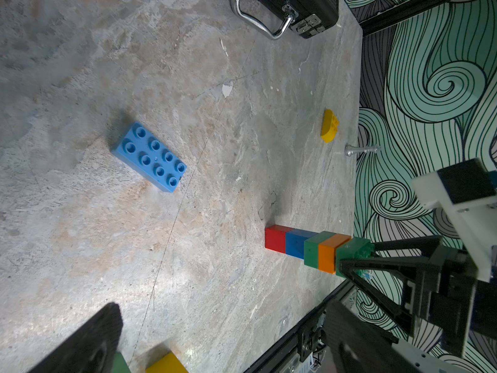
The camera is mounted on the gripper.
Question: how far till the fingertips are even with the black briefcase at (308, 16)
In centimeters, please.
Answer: ~35.2 centimeters

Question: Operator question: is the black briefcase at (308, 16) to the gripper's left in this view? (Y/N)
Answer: N

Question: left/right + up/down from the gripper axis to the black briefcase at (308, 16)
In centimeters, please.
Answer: right: 13.6 centimeters; up: 16.9 centimeters

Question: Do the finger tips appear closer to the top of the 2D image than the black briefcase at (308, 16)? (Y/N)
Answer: N

